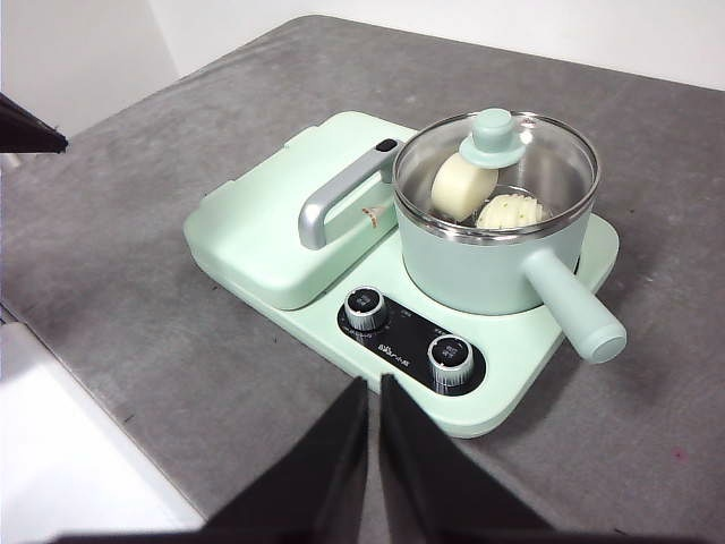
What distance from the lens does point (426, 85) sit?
80.0 centimetres

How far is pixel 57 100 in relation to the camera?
1.38 m

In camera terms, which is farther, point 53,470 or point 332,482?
point 53,470

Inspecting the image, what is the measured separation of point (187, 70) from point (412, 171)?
4.452 feet

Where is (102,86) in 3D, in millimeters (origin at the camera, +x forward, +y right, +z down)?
(1454, -762, -521)

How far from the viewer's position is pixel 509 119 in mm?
368

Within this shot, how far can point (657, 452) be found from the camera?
0.37 metres

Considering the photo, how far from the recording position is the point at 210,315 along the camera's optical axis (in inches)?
20.73

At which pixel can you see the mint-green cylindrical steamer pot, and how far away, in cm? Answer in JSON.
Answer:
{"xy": [487, 266], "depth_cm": 37.0}

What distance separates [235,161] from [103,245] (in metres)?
0.21

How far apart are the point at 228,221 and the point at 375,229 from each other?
14.1 centimetres

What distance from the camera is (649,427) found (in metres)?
0.39

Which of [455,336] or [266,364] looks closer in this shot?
[455,336]

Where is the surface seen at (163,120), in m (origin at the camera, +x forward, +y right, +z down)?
(0.836, -0.338, -0.244)

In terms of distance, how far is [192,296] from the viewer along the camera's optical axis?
550 mm

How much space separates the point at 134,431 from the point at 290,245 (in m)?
0.21

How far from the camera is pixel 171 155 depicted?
2.486 feet

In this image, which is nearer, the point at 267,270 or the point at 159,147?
the point at 267,270
